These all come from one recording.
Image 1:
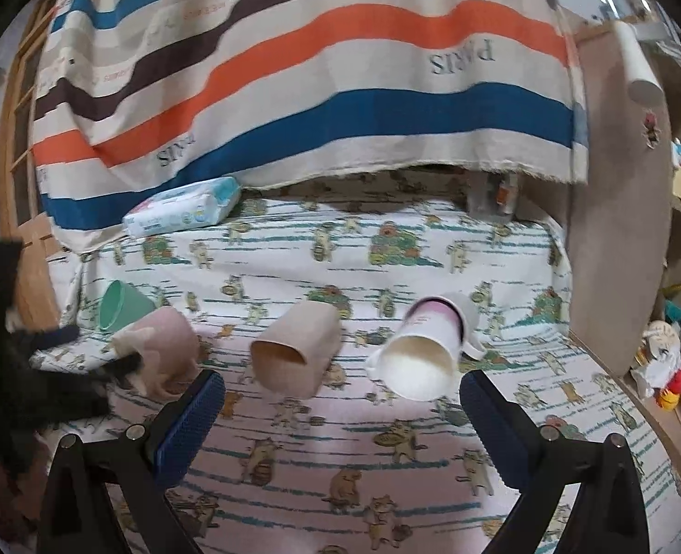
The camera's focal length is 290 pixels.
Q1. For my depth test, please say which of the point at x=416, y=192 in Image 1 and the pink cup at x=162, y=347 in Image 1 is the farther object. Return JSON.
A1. {"result": "point at x=416, y=192 in Image 1"}

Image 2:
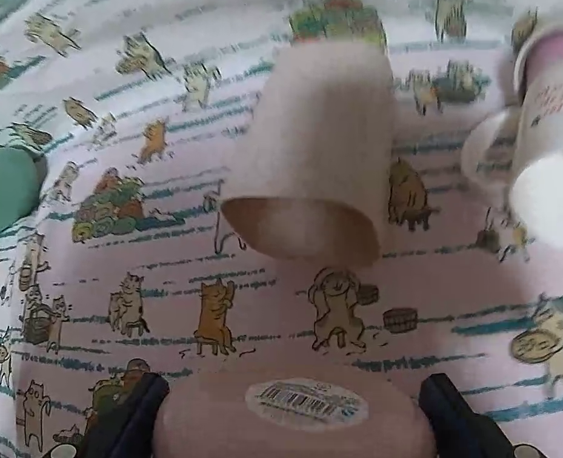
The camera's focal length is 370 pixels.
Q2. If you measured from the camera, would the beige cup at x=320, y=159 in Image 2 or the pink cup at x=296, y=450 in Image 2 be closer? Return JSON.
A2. {"result": "pink cup"}

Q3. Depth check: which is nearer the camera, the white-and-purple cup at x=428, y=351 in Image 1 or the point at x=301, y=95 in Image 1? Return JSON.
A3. {"result": "white-and-purple cup at x=428, y=351 in Image 1"}

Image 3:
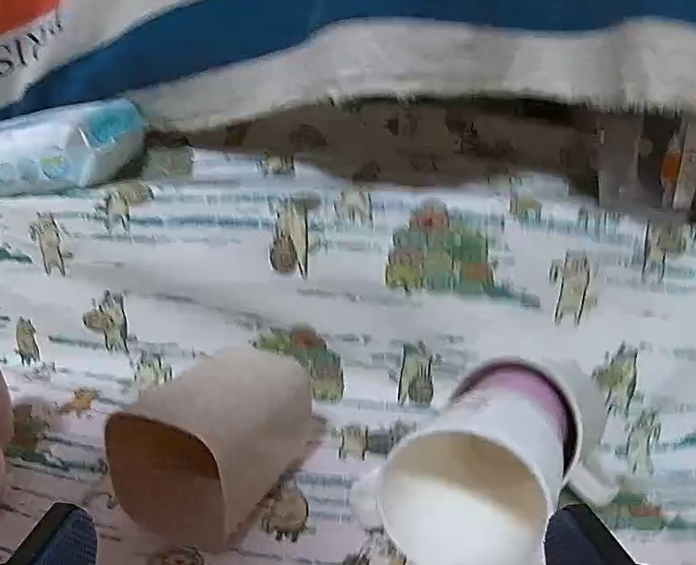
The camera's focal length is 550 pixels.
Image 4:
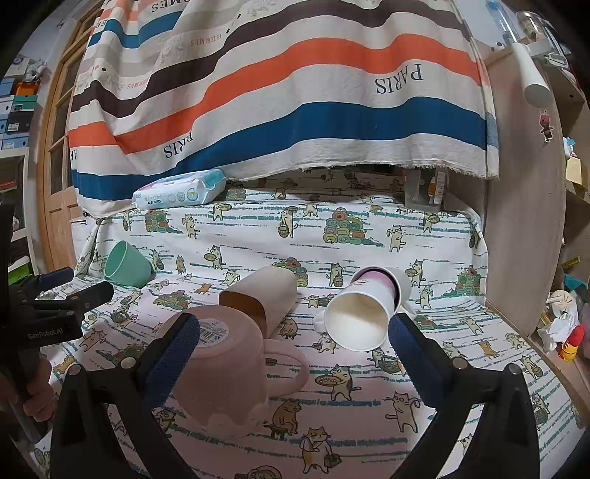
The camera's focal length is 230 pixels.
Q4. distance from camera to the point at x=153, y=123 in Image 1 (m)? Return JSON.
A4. {"result_m": 0.389}

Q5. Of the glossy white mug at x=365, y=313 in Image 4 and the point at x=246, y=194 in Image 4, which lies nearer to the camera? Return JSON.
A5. {"result": "glossy white mug at x=365, y=313 in Image 4"}

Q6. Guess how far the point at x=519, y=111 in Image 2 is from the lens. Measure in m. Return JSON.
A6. {"result_m": 0.173}

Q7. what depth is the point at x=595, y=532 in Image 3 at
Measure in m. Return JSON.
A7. {"result_m": 0.088}

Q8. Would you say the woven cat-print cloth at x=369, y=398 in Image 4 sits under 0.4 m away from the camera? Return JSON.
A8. {"result": true}

